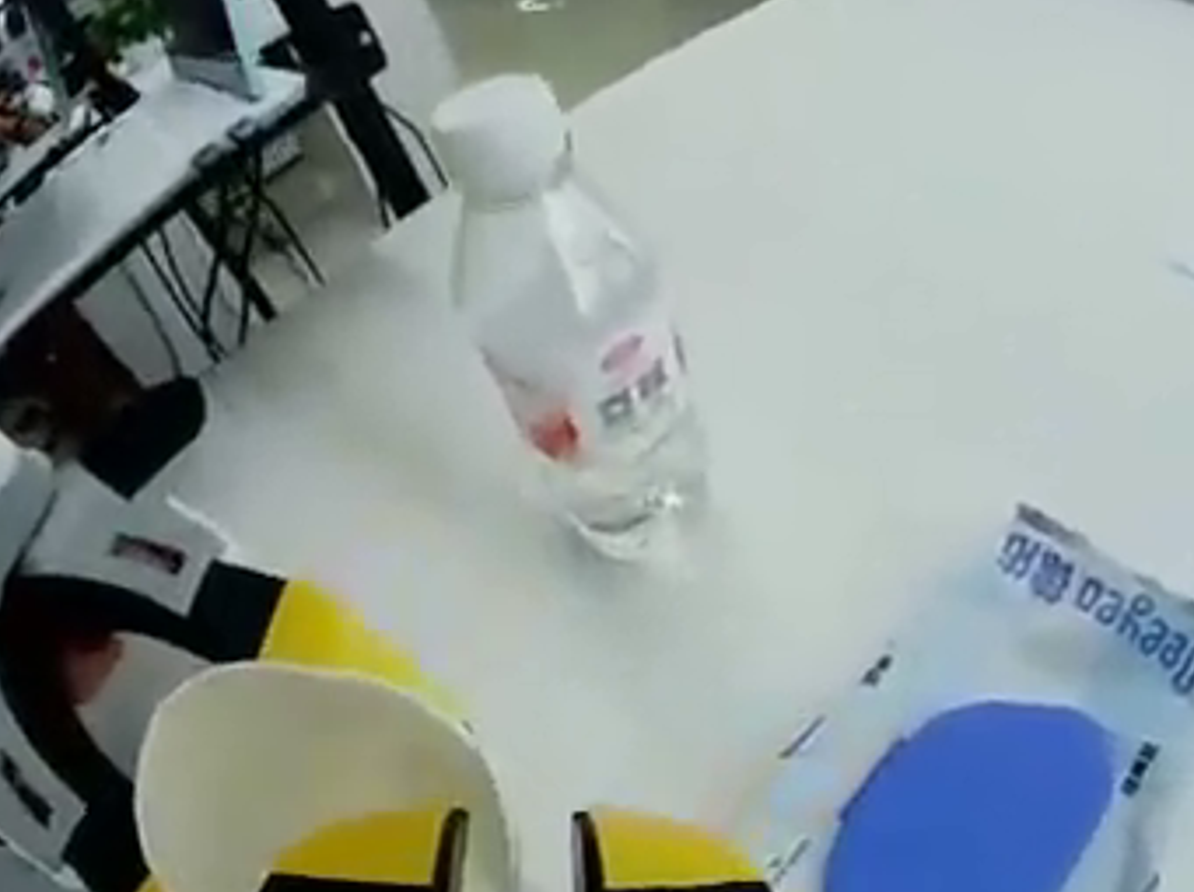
> After rotating the frame by 180°, which direction from the bottle @ <558, 292>, left or right, would you look to find the blue disc?
Left
> In 'from the camera, the blue disc is on the ___ of the bottle @ <558, 292>', which option is correct, right or left?
Right
